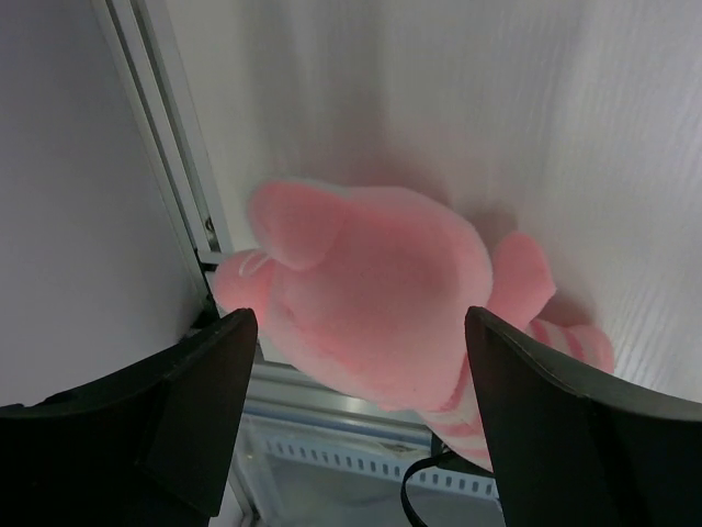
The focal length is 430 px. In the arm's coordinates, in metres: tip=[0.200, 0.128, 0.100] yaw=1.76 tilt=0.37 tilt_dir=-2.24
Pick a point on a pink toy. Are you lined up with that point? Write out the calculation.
Pink toy: at (364, 279)
Where the gripper would land: (365, 303)
Gap right in the picture ≈ -0.002 m
Gap up in the picture ≈ 0.007 m
Picture right, in the arm's axes = (cos(yaw), sin(yaw)) = (cos(1.76), sin(1.76)) = (-0.188, 0.982)
Picture up, in the arm's axes = (-sin(yaw), cos(yaw)) = (-0.982, -0.188)
Move = gap right * picture right + gap up * picture up = -0.002 * (-0.188, 0.982) + 0.007 * (-0.982, -0.188) = (-0.006, -0.003) m
New position = tip + move = (0.200, 0.128) + (-0.006, -0.003) = (0.194, 0.125) m
Length of the move = sqrt((-0.006)^2 + (-0.003)^2) = 0.007 m
Lined up (within 0.02 m)? 0.007 < 0.02, so yes
